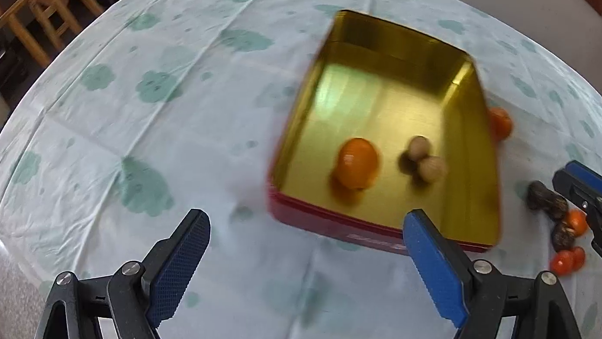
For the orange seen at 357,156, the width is 1.3 inches.
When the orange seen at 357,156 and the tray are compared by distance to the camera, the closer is the orange.
